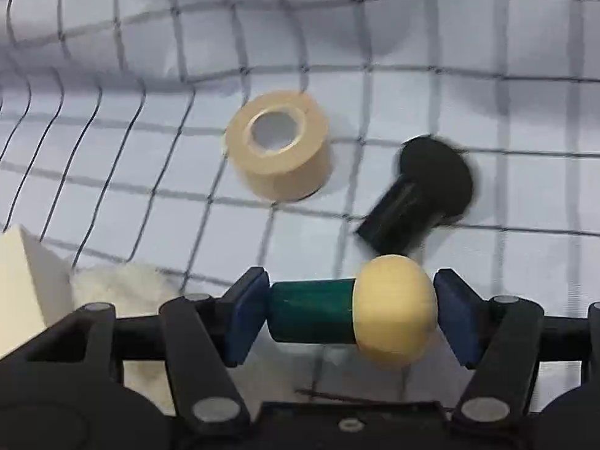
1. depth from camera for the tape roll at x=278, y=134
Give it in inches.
8.7 inches
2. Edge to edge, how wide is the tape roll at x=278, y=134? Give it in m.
0.047 metres
